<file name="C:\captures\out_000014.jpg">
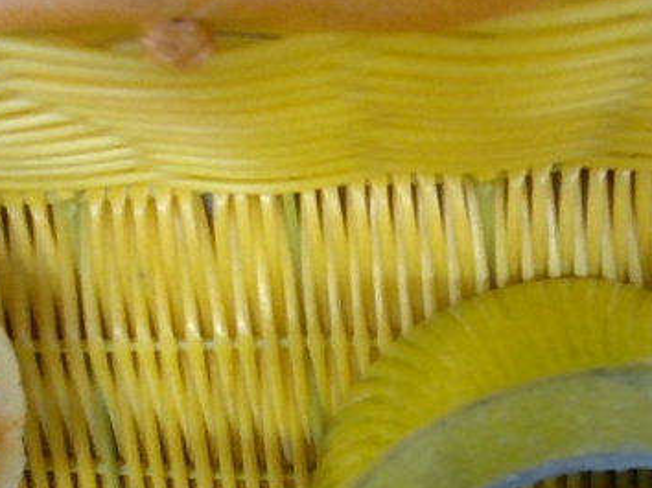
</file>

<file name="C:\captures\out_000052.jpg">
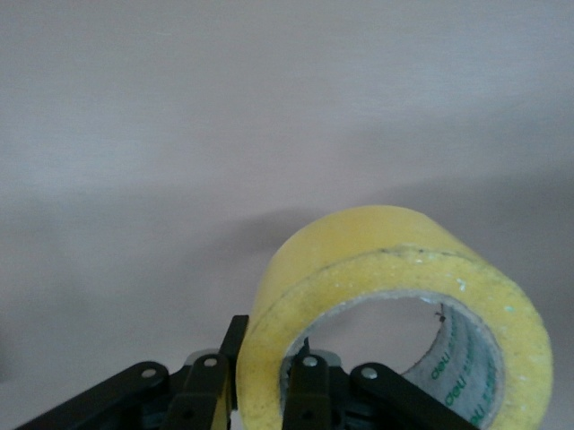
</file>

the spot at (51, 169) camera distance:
23.7 centimeters
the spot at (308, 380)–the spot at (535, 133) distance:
23.4 centimeters
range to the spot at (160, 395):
10.7 centimeters
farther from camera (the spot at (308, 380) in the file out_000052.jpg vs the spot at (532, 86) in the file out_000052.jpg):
the spot at (532, 86) in the file out_000052.jpg
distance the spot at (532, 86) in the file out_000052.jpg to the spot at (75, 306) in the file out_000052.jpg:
35.8 centimeters
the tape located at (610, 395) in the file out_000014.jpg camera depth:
10.2 centimeters
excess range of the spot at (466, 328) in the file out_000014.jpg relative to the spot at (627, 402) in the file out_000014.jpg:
3.3 centimeters
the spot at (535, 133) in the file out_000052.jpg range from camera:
23.6 centimeters
